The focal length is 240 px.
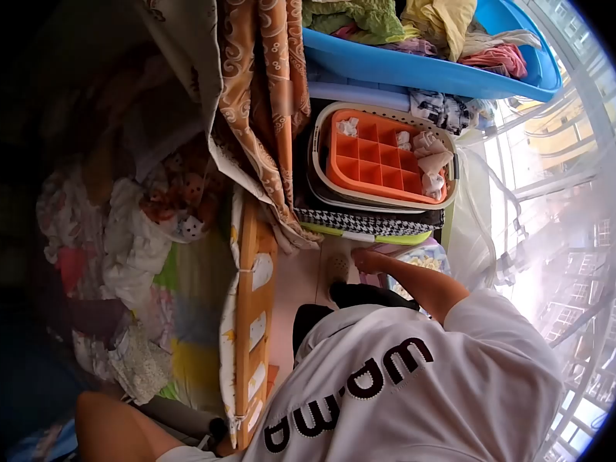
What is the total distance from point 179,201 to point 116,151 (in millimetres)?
502

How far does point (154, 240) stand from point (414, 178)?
2.742 ft

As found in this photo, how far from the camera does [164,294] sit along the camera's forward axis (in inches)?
29.98

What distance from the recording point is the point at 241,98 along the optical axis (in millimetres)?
263

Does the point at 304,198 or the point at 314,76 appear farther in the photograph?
the point at 304,198

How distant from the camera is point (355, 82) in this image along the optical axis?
0.494 m

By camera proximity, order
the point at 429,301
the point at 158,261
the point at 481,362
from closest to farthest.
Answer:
the point at 481,362 → the point at 429,301 → the point at 158,261

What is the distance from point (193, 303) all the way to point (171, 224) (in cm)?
29.6

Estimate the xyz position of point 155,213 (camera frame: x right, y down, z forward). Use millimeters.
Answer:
(-514, -60, 681)

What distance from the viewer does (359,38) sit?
336 millimetres

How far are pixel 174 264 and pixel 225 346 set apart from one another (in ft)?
1.299

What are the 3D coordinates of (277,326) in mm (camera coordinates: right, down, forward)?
(-146, 469, 1098)

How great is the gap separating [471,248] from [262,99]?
79.8 centimetres

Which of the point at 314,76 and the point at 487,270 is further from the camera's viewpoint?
the point at 487,270

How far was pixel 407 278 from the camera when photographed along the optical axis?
45.0cm

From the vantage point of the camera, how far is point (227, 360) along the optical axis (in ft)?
1.761

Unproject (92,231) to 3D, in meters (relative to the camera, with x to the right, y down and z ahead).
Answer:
(-0.956, -0.001, 0.730)

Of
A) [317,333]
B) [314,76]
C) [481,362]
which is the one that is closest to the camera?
[481,362]

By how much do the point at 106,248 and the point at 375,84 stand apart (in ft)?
3.703

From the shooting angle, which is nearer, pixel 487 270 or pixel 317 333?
pixel 317 333

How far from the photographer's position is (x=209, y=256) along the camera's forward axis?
773mm

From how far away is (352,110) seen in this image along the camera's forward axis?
21.43 inches

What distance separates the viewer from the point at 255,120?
1.134 feet
